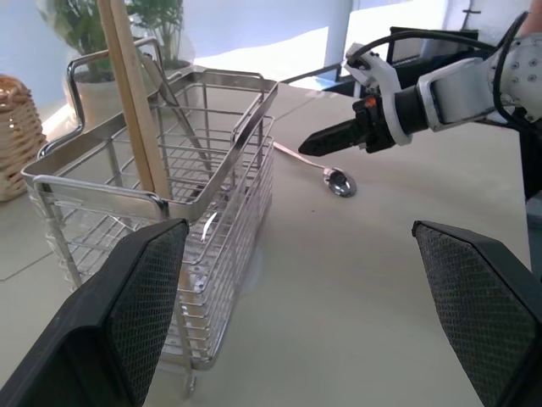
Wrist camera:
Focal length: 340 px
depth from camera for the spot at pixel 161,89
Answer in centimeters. Approximately 23.5 cm
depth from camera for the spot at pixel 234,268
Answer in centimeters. Approximately 23.9 cm
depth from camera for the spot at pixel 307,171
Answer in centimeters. Approximately 43.7 cm
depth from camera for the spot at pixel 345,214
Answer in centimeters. Approximately 36.4 cm
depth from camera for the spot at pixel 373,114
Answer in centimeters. Approximately 33.8 cm
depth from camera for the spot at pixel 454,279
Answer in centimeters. Approximately 8.0 cm
